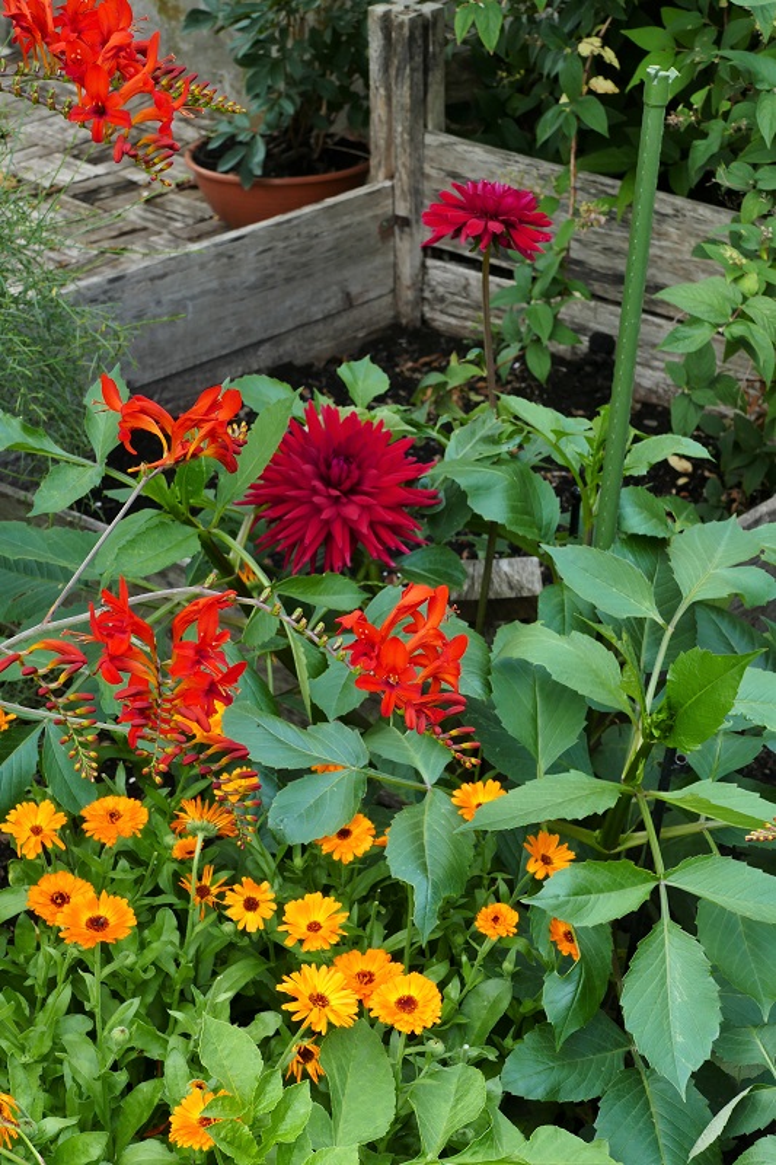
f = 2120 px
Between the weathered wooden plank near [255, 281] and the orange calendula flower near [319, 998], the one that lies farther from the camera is the weathered wooden plank.
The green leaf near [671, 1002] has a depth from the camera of one hundred thirty-five centimetres.
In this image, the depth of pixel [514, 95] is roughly two hundred eighty centimetres.
